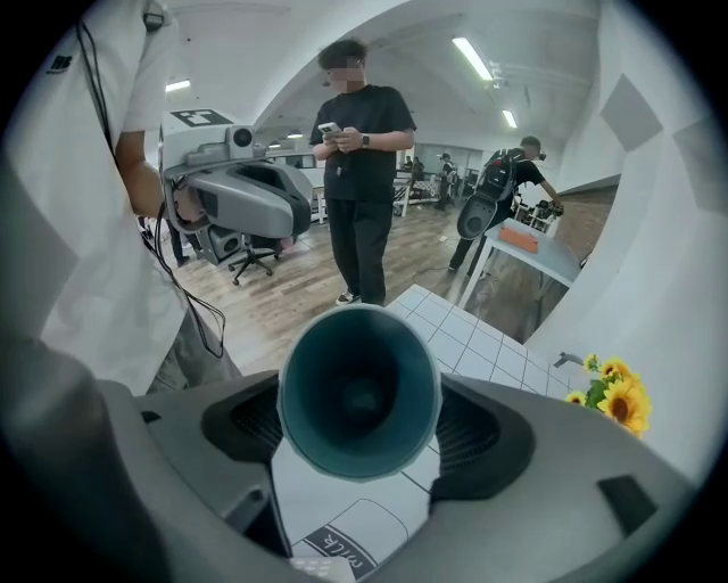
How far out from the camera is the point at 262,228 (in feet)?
0.312

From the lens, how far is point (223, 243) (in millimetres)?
146

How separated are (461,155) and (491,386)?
687.2cm

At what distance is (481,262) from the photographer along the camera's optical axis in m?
1.095

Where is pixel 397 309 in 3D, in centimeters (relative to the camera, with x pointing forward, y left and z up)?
(39.6, -8.4, -5.1)

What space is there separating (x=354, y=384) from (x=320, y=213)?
10.888 ft

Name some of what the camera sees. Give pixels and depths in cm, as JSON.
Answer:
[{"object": "cup", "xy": [360, 392], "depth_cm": 11.3}]

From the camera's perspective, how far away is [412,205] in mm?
4702

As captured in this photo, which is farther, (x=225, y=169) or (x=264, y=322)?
(x=264, y=322)

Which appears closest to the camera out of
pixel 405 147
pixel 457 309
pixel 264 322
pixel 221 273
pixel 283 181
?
pixel 283 181

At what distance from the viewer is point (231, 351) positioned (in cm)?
104.8

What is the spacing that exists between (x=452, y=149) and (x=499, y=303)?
5.596m

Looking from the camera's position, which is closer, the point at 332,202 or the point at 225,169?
the point at 225,169

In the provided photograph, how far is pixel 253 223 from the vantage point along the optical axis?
9.4cm

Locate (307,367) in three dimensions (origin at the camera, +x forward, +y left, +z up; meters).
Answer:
(0.086, 0.030, -0.044)

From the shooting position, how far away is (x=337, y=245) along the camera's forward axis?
1166 mm

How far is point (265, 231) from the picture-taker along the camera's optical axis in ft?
0.317

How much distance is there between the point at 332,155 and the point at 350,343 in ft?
3.438
